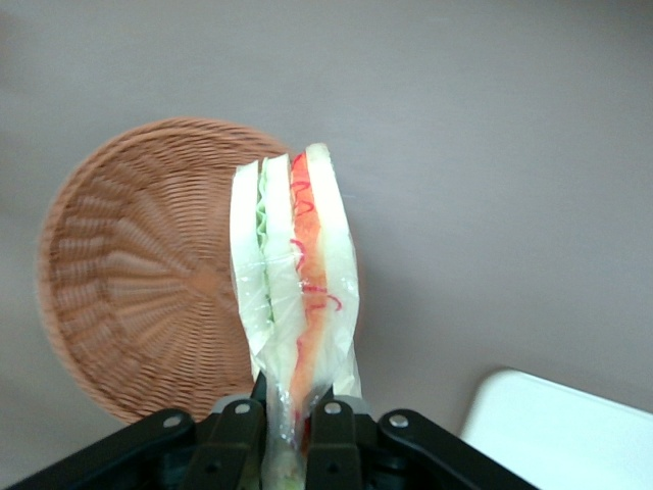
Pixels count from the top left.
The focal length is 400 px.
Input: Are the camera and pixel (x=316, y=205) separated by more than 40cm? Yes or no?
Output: no
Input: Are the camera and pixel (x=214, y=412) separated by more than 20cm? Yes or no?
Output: no
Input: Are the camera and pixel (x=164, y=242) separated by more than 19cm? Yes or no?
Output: yes
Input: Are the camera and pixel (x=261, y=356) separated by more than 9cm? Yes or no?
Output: yes
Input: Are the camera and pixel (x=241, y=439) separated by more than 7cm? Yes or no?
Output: yes
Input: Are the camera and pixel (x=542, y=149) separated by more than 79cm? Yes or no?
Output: no
